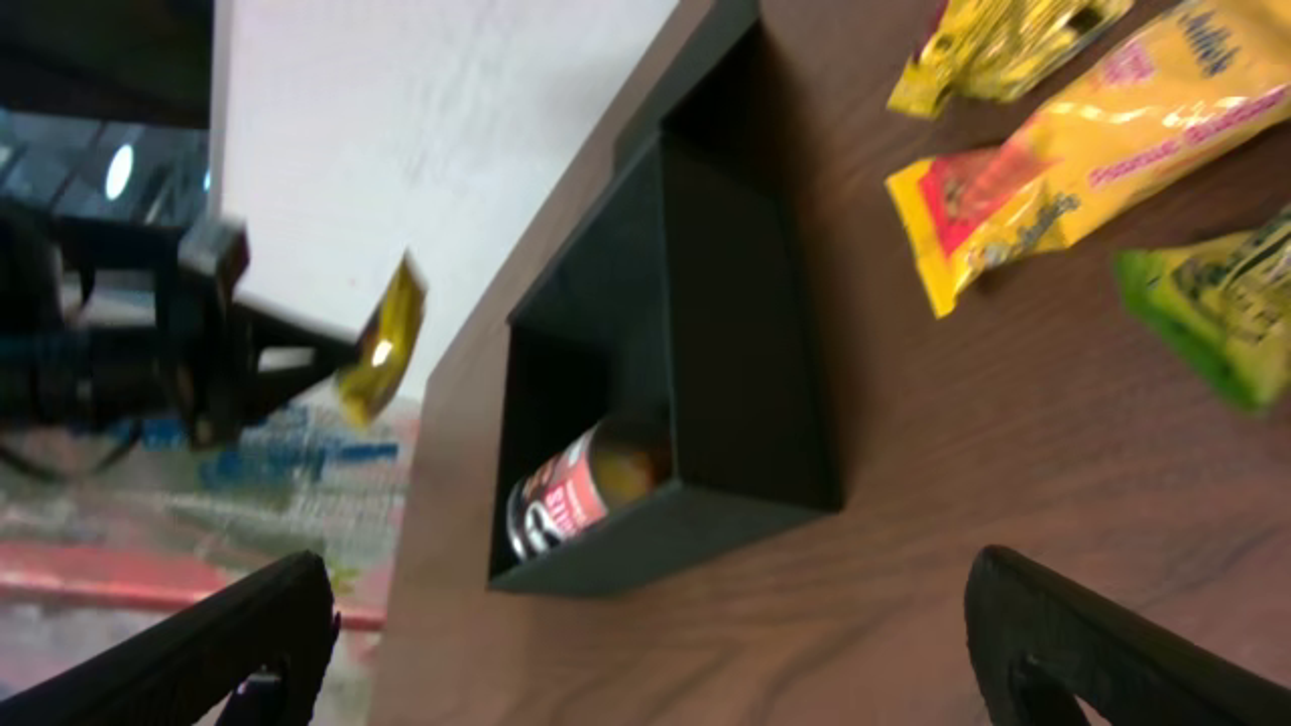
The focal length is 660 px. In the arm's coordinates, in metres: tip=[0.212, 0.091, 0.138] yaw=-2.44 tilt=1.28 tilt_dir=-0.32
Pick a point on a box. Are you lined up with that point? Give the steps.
Box: pixel (688, 321)
Spot straight below the gripper: (1168, 656)
Error right in the image ~ -0.095 m
Error up in the image ~ 0.128 m
Image right, in the arm's axes = (cos(yaw), sin(yaw)) = (cos(-2.44), sin(-2.44)) = (-0.764, -0.645)
Image up, in the arm's axes = (-sin(yaw), cos(yaw)) = (0.645, -0.764)
Move = error right * image right + error up * image up = -0.095 * (-0.764, -0.645) + 0.128 * (0.645, -0.764) = (0.155, -0.037) m
Goal = tip + move = (0.212, 0.091) + (0.155, -0.037) = (0.367, 0.054) m
Length of the move = sqrt(0.155**2 + (-0.037)**2) = 0.159 m
Lined up (within 0.02 m)? 0.159 >= 0.02, so no
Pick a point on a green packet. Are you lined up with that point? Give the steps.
Green packet: pixel (1207, 291)
Spot straight below the gripper: (1168, 656)
Error right in the image ~ 0.047 m
Error up in the image ~ 0.069 m
Image right, in the arm's axes = (cos(yaw), sin(yaw)) = (cos(-2.44), sin(-2.44)) = (-0.764, -0.645)
Image up, in the arm's axes = (-sin(yaw), cos(yaw)) = (0.645, -0.764)
Move = error right * image right + error up * image up = 0.047 * (-0.764, -0.645) + 0.069 * (0.645, -0.764) = (0.009, -0.083) m
Goal = tip + move = (0.212, 0.091) + (0.009, -0.083) = (0.221, 0.008) m
Length of the move = sqrt(0.009**2 + (-0.083)**2) = 0.083 m
Lined up (within 0.02 m)? 0.083 >= 0.02, so no
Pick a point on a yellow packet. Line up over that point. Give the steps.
Yellow packet: pixel (1181, 93)
Spot straight below the gripper: (1168, 656)
Error right in the image ~ 0.059 m
Error up in the image ~ 0.131 m
Image right, in the arm's axes = (cos(yaw), sin(yaw)) = (cos(-2.44), sin(-2.44)) = (-0.764, -0.645)
Image up, in the arm's axes = (-sin(yaw), cos(yaw)) = (0.645, -0.764)
Move = error right * image right + error up * image up = 0.059 * (-0.764, -0.645) + 0.131 * (0.645, -0.764) = (0.039, -0.138) m
Goal = tip + move = (0.212, 0.091) + (0.039, -0.138) = (0.251, -0.047) m
Length of the move = sqrt(0.039**2 + (-0.138)**2) = 0.143 m
Lined up before the move (within 0.02 m)? 0.143 >= 0.02, so no
